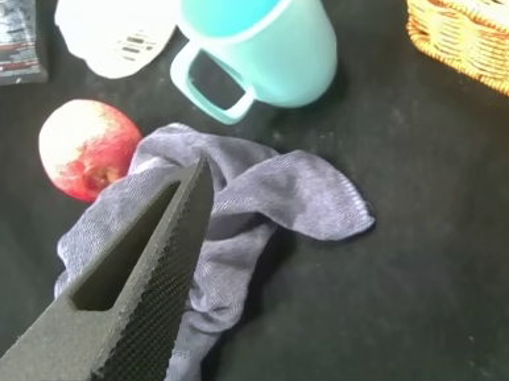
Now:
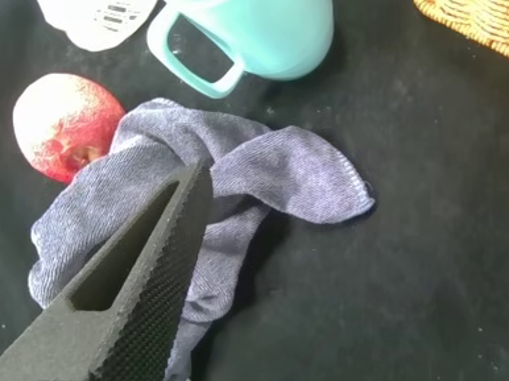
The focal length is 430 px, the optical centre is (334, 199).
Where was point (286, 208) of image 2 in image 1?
[293, 226]
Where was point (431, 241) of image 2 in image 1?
[427, 257]
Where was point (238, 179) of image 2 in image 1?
[249, 199]
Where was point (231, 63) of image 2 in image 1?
[243, 92]
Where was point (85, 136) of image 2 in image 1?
[105, 157]
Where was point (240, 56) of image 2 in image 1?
[251, 85]
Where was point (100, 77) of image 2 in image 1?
[118, 103]
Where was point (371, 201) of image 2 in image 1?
[371, 219]
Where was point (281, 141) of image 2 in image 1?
[289, 164]
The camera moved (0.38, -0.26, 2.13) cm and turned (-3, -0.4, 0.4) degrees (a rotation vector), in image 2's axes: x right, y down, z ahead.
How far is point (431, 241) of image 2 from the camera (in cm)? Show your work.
In image 1: (427, 257)
Lens distortion: small
Without the rotation = (427, 257) rotated by (3, 0.4, -0.4) degrees = (430, 234)
Parallax in y = 234 - 241 = -7 px, too small to triangulate
Depth by eye ~ 23.8 cm
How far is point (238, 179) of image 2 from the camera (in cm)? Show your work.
In image 1: (249, 199)
Lens distortion: small
Without the rotation = (249, 199) rotated by (3, 0.4, -0.4) degrees = (252, 177)
Parallax in x = 252 - 238 = 14 px
Pixels from centre = 252 - 334 = -82 px
Depth = (focal length * move right - pixels from centre * move ahead) / parallax = (430 * 0.38 - (-82) * 2.13) / 14 = (163.4 - (-174.66)) / 14 = 338.06 / 14 = 24.1 cm
